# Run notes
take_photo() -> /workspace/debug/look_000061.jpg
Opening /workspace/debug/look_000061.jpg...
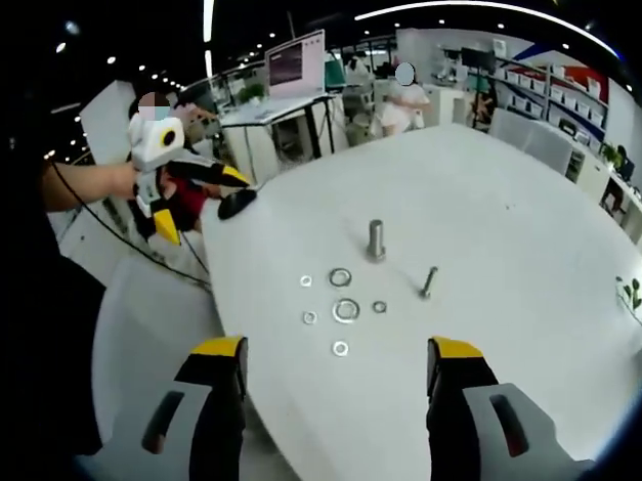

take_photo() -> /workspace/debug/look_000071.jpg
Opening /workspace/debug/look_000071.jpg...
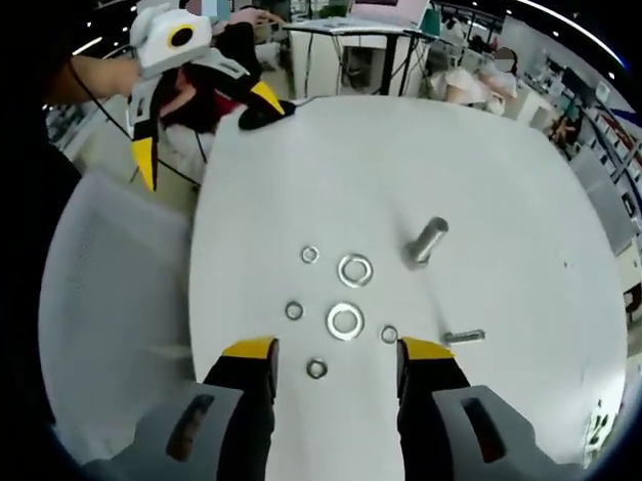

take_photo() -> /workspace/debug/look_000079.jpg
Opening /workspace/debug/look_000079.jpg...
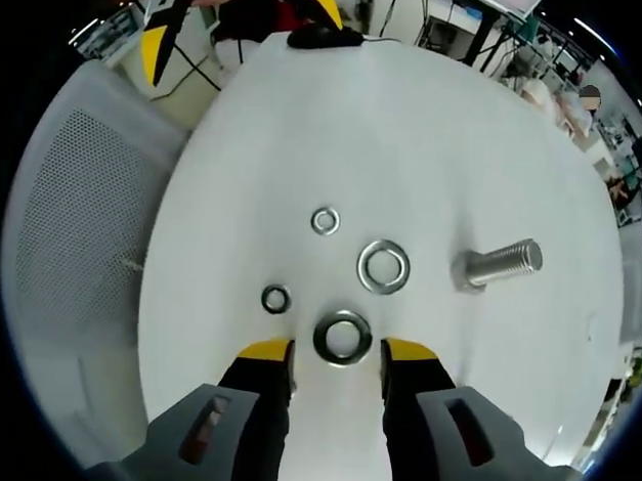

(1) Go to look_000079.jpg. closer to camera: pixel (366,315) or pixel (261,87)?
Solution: pixel (366,315)
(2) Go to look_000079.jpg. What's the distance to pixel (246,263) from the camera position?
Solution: 13 cm
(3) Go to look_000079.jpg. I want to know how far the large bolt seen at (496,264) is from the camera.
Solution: 9 cm
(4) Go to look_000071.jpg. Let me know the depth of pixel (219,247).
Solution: 23 cm
